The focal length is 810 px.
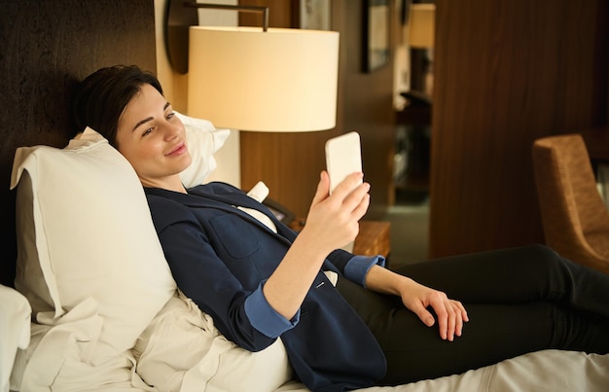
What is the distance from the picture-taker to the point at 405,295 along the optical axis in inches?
70.4

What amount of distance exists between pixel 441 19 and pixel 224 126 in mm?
1758

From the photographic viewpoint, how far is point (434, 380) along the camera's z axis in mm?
1616

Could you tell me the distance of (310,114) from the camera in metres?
2.25

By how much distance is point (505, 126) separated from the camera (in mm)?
3686

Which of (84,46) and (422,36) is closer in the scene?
(84,46)

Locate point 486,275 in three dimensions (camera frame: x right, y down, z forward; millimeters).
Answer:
(408, 179, 1823)

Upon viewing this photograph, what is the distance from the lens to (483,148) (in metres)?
3.74

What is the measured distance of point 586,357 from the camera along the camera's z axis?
162 cm

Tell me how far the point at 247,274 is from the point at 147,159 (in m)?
0.32

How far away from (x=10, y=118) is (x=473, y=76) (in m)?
2.61

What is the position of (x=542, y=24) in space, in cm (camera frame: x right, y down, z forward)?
(104, -75, 355)

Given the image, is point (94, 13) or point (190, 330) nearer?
point (190, 330)

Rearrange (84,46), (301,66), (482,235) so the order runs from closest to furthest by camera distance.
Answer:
(84,46) → (301,66) → (482,235)

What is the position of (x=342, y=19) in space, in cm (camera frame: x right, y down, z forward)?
(18, -85, 391)

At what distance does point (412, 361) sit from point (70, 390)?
2.27 ft

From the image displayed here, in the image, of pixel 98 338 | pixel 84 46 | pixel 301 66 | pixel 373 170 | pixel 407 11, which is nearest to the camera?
pixel 98 338

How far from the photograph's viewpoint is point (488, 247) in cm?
384

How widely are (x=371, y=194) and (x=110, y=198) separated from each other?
3.41m

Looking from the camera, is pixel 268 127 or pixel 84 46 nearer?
pixel 84 46

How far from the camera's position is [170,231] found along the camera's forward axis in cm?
155

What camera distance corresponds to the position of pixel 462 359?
1.68 m

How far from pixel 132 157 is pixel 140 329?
39 centimetres
